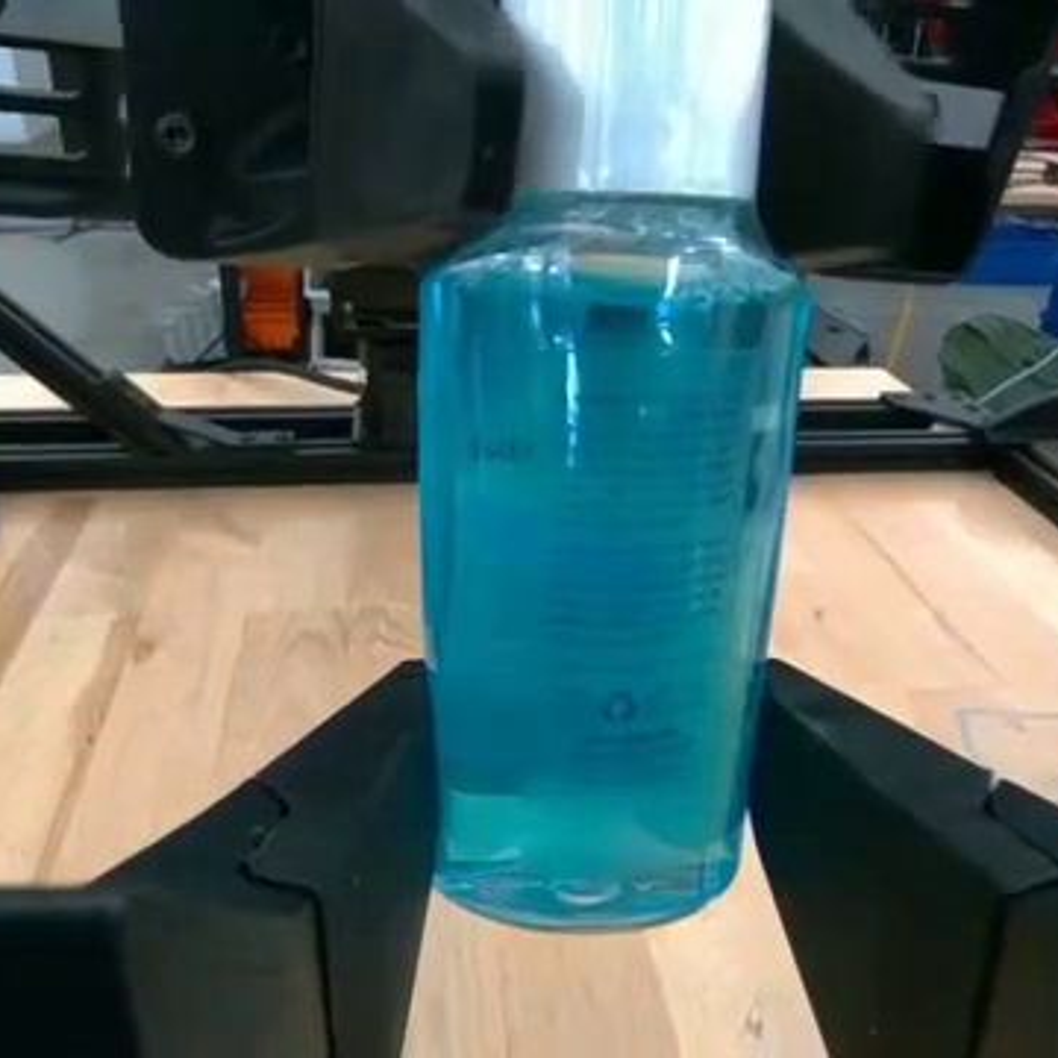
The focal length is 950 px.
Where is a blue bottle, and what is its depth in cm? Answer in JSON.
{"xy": [612, 318], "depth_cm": 7.7}
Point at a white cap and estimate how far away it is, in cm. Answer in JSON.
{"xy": [645, 101], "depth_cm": 7.9}
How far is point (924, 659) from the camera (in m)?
0.423
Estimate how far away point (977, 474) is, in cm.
59.2
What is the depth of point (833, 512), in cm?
53.9
